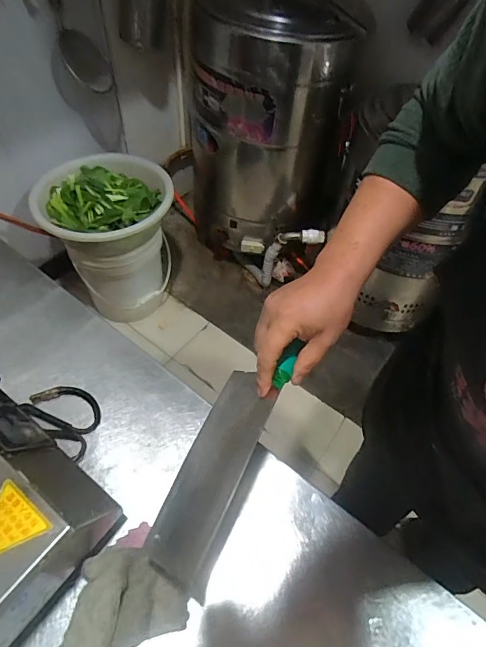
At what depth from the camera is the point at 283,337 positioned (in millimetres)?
393

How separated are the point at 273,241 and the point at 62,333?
3.341 ft

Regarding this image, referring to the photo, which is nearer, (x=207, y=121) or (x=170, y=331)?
(x=207, y=121)

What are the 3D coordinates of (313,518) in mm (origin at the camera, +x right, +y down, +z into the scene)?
(83, 220, 490)

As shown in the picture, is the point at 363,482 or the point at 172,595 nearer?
the point at 172,595

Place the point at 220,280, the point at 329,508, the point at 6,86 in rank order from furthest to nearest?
the point at 220,280, the point at 6,86, the point at 329,508

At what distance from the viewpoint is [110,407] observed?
551 mm

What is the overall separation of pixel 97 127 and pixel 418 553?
1.65 metres

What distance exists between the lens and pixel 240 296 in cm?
161.8

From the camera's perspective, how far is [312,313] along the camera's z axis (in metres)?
0.40

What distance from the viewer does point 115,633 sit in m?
0.40

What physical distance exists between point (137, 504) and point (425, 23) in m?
1.52

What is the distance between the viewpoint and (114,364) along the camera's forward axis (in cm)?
58.5

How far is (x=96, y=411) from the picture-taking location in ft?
1.78

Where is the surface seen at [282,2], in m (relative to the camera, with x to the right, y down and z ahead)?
(0.116, -0.942, 1.111)

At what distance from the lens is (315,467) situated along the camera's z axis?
1.28m

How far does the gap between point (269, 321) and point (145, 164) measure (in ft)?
3.46

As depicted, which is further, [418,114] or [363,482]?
[363,482]

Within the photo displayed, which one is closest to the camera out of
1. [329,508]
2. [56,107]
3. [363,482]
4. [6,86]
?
[329,508]

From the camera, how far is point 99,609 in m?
0.40

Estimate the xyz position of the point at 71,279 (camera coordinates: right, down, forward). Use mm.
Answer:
(-651, -175, 1599)

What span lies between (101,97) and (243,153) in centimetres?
53.0

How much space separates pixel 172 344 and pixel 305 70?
3.191 feet
